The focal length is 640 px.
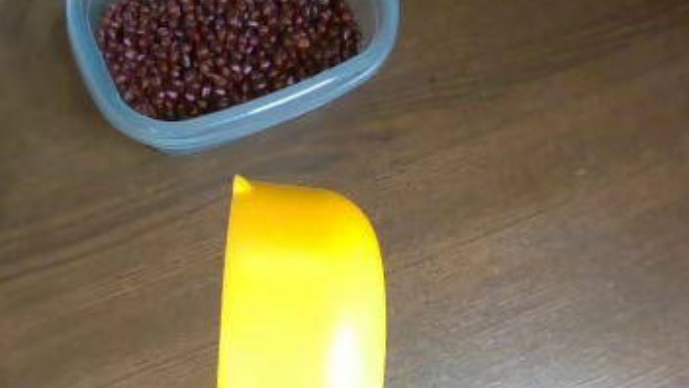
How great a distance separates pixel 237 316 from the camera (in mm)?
94

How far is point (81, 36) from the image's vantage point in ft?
0.982

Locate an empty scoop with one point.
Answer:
[298,334]

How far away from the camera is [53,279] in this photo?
0.330 metres

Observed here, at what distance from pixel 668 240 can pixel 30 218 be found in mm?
377

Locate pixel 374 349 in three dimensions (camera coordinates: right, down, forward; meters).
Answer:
(0.004, 0.024, 0.100)

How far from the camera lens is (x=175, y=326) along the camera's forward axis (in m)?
0.337

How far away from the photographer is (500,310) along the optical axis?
1.252ft

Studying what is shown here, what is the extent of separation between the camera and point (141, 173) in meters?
0.359

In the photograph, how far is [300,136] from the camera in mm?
387

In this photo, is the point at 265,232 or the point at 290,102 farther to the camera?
the point at 290,102

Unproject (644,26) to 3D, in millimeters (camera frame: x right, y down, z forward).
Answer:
(191, -107, 463)

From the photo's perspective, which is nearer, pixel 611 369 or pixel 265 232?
pixel 265 232

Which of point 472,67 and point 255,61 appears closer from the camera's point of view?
point 255,61

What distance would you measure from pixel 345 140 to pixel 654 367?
0.720 ft

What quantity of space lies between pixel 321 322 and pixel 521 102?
35.6 centimetres

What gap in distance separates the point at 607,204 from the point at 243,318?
0.365 m

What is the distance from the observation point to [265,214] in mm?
104

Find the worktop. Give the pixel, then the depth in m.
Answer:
(590,285), 0.399 m
